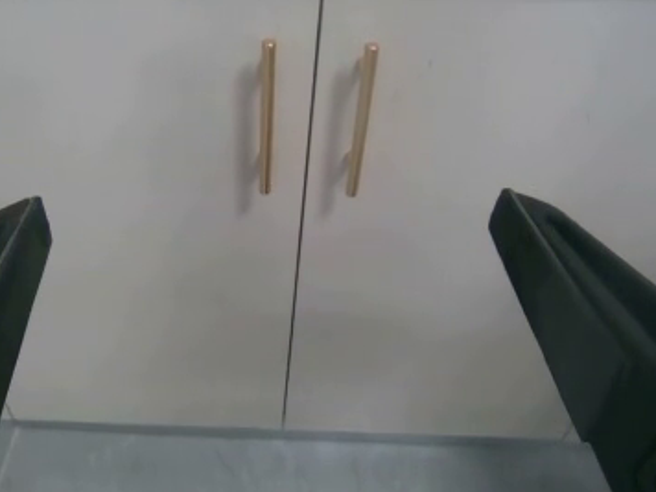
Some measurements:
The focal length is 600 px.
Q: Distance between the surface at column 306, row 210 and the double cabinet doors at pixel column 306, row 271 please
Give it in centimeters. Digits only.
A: 9.0
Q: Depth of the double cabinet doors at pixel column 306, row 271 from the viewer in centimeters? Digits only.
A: 68.4
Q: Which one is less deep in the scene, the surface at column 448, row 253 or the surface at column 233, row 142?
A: surface at column 233, row 142
